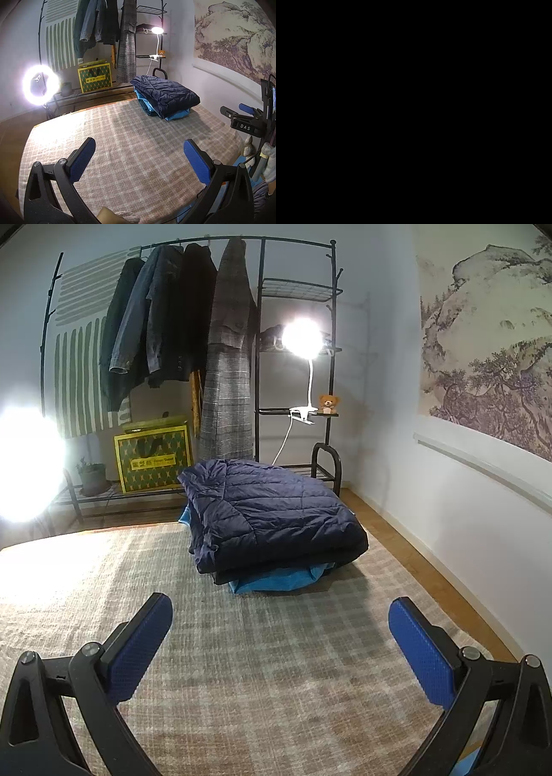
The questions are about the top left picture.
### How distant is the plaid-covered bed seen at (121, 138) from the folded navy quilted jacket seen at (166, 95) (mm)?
296 millimetres.

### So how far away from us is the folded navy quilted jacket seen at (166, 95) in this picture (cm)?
51.3 centimetres.

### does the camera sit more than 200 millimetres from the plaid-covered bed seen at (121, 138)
Yes.

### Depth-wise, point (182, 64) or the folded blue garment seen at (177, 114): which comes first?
The folded blue garment seen at (177, 114).

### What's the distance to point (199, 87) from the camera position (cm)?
121.1 centimetres.

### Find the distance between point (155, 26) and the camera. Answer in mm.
762 millimetres.

